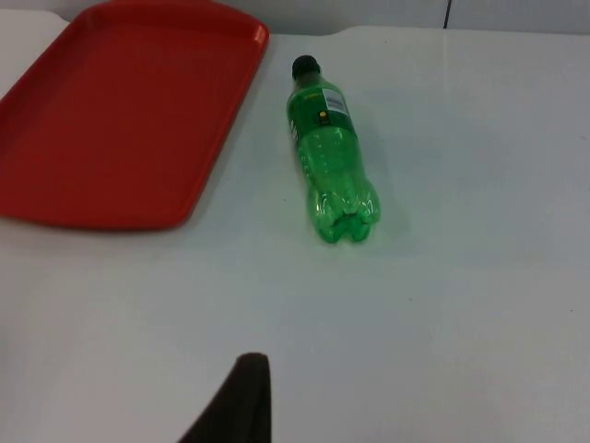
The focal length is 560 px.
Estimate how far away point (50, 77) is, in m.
0.656
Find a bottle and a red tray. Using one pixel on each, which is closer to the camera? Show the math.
Bottle: at (343, 202), depth ≈ 46.5 cm
Red tray: at (115, 124), depth ≈ 60.5 cm
Comparison: 46.5 < 60.5
Answer: bottle
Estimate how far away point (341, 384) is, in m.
0.411
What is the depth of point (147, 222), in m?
0.506
